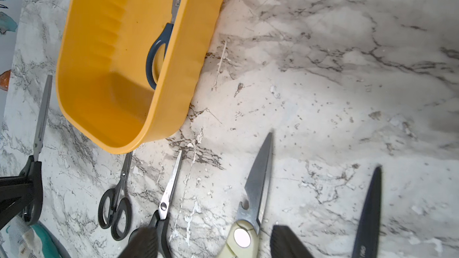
Left or right of the claw is the black-bladed scissors at pixel (x=114, y=194)? left
Depth reading at the black-bladed scissors at pixel (x=114, y=194)? about 29.2 cm
